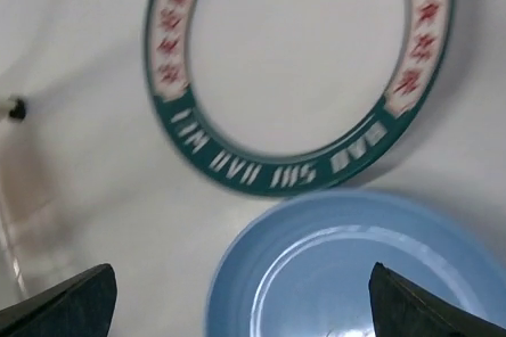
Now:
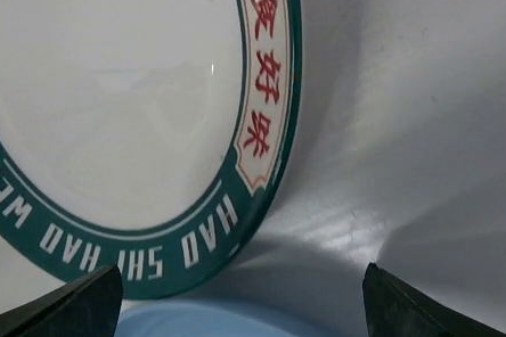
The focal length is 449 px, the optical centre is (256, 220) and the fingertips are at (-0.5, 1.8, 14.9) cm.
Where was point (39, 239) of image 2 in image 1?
[209, 161]
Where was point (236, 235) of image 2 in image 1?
[378, 147]
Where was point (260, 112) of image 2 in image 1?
[411, 70]
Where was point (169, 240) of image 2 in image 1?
[321, 159]
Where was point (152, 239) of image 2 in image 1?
[306, 160]
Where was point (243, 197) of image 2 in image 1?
[390, 121]
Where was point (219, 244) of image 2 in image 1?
[364, 154]
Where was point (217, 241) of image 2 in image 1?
[363, 153]
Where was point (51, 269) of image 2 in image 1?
[216, 182]
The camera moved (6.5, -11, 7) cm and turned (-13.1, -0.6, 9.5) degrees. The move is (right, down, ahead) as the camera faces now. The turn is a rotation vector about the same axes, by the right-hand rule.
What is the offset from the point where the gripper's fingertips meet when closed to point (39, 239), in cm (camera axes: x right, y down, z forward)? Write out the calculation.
Match in image 1: (209, 161)
Lens distortion: small
Corrected for the turn = (209, 161) rotated by (13.1, 0.6, -9.5) degrees = (193, 61)
Parallax in y = 61 - 239 = -178 px
Pixels from centre = 61 - 220 = -159 px
Depth = (focal length × move down - pixels from centre × move ahead) / parallax = (449 × (-11) - (-159) × 7) / (-178) = (-4939 - (-1113)) / (-178) = -3826 / (-178) = 21.5 cm
Right of the camera = (x - centre x) × depth / focal length = (39 - 256) × 21.5 / 449 = -10.4 cm
Down from the camera = (y - centre y) × depth / focal length = (239 - 220) × 21.5 / 449 = 0.9 cm
From the fingertips = (right, down, depth) - fingertips = (-10.4, 0.9, 21.5) - (-0.5, 1.8, 14.9) = (-9.9, -0.9, 6.6) cm
Between the fingers? no
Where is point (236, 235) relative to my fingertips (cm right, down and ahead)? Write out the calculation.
Match in image 1: (378, 147)
Lens distortion: small
Corrected for the turn = (378, 147) rotated by (13.1, 0.6, -9.5) degrees = (368, 14)
Parallax in y = 14 - 235 = -221 px
Pixels from centre = 14 - 220 = -206 px
Depth = (focal length × move down - pixels from centre × move ahead) / parallax = (449 × (-11) - (-206) × 7) / (-221) = (-4939 - (-1442)) / (-221) = -3497 / (-221) = 15.8 cm
Right of the camera = (x - centre x) × depth / focal length = (236 - 256) × 15.8 / 449 = -0.7 cm
Down from the camera = (y - centre y) × depth / focal length = (235 - 220) × 15.8 / 449 = 0.5 cm
From the fingertips = (right, down, depth) - fingertips = (-0.7, 0.5, 15.8) - (-0.5, 1.8, 14.9) = (-0.2, -1.3, 0.9) cm
Between the fingers? no
